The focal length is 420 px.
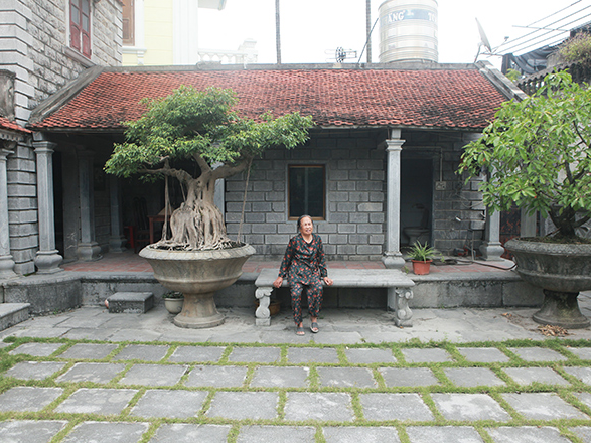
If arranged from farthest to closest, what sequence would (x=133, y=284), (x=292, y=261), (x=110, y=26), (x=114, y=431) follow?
(x=110, y=26), (x=133, y=284), (x=292, y=261), (x=114, y=431)

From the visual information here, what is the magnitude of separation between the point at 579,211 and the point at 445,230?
2.53m

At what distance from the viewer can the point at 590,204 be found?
505cm

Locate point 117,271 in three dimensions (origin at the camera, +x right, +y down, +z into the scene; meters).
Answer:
(-3.19, 0.89, 7.57)

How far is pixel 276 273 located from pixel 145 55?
14.2 m

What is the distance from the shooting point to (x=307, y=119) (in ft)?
19.8

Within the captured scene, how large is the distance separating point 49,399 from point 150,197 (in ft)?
27.3

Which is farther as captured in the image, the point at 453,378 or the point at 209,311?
the point at 209,311

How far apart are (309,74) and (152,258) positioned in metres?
6.35

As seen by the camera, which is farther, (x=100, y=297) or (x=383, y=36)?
(x=383, y=36)

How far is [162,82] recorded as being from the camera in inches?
367

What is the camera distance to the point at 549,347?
488cm

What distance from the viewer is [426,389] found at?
3.80 meters

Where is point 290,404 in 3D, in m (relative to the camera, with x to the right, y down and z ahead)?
(-0.04, 1.54, 3.56)

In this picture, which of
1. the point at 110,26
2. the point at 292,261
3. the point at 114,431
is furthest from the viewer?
the point at 110,26

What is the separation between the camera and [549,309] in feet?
19.1

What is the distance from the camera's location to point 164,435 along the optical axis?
10.2ft

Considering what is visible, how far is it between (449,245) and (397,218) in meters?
2.83

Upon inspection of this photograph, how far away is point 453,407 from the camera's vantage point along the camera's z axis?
3.50 meters

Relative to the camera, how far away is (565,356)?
182 inches

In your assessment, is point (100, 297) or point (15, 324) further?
point (100, 297)

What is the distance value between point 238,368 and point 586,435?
2944mm

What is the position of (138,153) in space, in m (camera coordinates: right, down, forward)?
(-2.00, -0.87, 5.40)
